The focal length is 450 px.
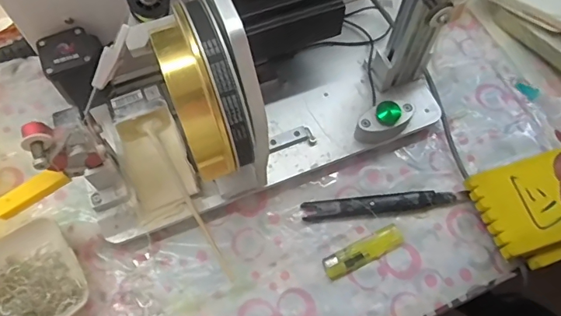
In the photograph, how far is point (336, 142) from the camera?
0.431 metres

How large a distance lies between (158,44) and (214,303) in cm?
23.1

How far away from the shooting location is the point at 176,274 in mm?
404

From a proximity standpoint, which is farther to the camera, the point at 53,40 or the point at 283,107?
the point at 283,107

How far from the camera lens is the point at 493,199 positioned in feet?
1.314

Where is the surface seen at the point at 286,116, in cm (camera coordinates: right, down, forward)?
(0.6, -4.2, 44.9)

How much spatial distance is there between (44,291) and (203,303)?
13.3 cm

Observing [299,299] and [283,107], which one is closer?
[299,299]

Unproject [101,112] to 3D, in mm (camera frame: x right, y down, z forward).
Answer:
(-168, -43, 418)

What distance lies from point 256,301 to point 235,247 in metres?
0.052

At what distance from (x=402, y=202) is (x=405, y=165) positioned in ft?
0.140

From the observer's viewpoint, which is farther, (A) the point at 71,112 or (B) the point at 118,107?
(B) the point at 118,107

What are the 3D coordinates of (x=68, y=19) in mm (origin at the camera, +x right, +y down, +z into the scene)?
(-181, -118, 383)

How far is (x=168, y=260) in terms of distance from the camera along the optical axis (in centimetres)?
40.9

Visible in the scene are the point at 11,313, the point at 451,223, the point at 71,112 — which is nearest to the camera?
the point at 71,112

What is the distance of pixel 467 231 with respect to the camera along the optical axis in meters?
0.420

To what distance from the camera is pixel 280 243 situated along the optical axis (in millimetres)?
417

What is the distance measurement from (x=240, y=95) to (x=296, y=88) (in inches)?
7.76

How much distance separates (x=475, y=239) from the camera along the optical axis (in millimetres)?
418

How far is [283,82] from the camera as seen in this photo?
1.496ft

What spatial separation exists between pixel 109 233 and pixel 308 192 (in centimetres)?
18.6

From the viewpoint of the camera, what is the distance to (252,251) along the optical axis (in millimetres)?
414

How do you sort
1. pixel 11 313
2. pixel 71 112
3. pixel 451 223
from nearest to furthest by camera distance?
pixel 71 112
pixel 11 313
pixel 451 223
